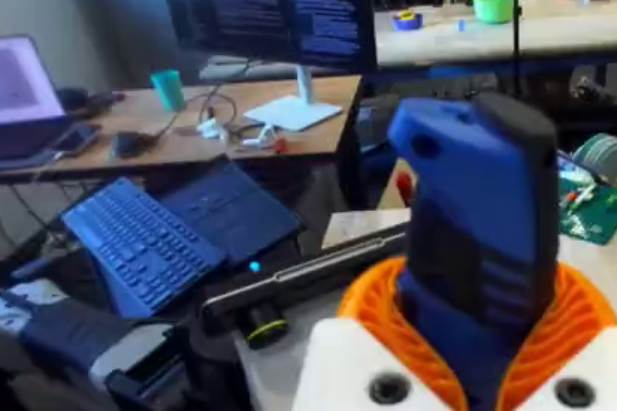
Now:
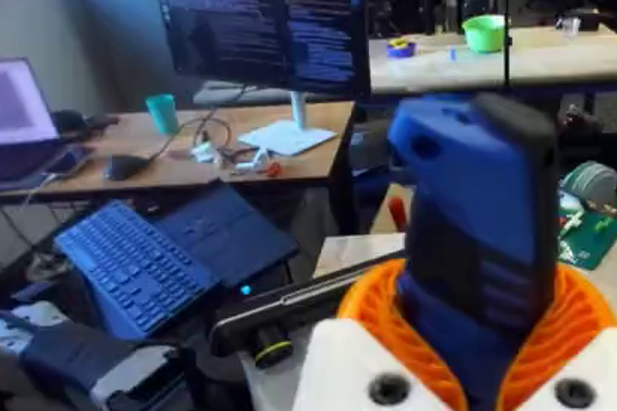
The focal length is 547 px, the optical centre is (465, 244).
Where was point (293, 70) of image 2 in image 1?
[298, 44]
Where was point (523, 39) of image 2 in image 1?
[533, 9]
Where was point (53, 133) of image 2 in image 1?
[58, 111]
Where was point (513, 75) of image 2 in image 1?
[523, 46]
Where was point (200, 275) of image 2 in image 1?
[206, 252]
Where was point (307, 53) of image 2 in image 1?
[311, 25]
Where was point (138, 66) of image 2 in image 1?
[143, 42]
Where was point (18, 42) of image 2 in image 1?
[22, 17]
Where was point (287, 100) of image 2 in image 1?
[293, 75]
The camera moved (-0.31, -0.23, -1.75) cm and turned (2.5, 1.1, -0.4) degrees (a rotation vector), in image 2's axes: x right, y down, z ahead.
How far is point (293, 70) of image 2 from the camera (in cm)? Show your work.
In image 1: (298, 44)
Lens distortion: small
With the camera's turn undone = (298, 44) rotated by (-2.5, -1.1, 0.4) degrees = (290, 68)
Shift in x = 290 - 293 = -3 px, too small to triangulate
Depth ≈ 143.0 cm
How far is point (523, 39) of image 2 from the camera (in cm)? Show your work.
In image 1: (533, 9)
Lens distortion: small
With the camera's turn undone = (533, 9) rotated by (-2.5, -1.1, 0.4) degrees = (523, 38)
Shift in y = 38 - 39 = -1 px, too small to triangulate
Depth ≈ 257.0 cm
